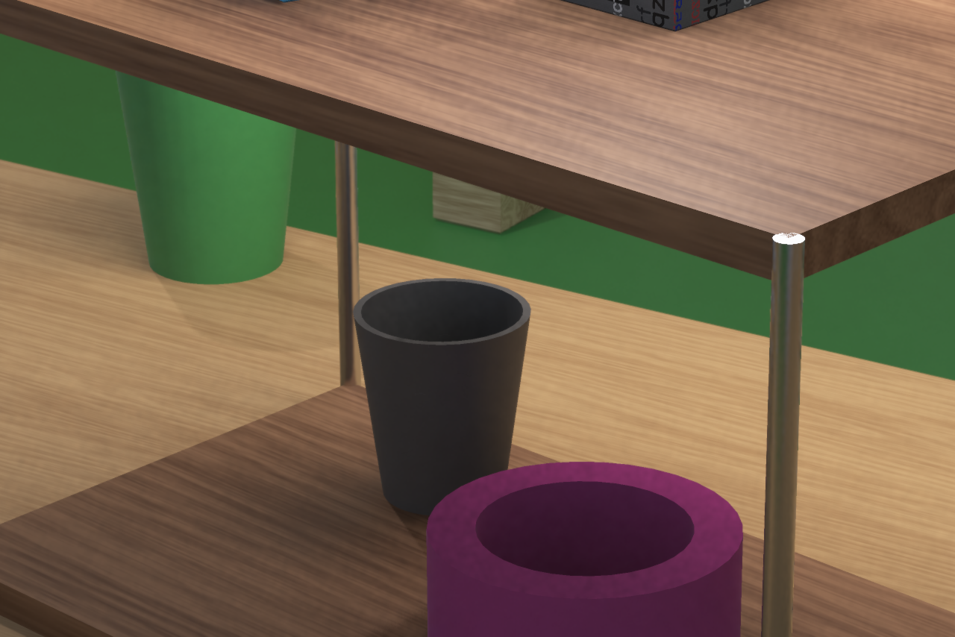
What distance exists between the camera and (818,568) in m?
1.274

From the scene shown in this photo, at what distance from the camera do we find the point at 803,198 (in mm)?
979

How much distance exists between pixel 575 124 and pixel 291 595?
0.286 m

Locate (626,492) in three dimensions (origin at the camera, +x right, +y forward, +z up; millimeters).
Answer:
(53, 1230, -62)

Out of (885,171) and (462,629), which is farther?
(462,629)

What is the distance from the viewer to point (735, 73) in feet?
3.559

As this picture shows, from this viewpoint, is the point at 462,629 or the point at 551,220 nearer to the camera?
the point at 462,629

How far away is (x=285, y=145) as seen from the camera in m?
1.569

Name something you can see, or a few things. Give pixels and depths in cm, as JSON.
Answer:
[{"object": "cup", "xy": [441, 383], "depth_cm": 128.8}]

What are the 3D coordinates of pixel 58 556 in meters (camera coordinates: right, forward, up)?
(-0.156, 1.288, -0.089)

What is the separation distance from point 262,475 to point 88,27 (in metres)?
0.269

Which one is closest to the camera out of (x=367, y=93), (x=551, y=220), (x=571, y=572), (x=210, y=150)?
(x=367, y=93)

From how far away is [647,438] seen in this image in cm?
141.7

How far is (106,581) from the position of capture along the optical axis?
1268 mm

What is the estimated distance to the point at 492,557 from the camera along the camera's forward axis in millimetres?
1176

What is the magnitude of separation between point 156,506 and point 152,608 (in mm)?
87

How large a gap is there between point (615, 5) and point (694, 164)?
14.7 centimetres

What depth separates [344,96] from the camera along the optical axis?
3.497 ft
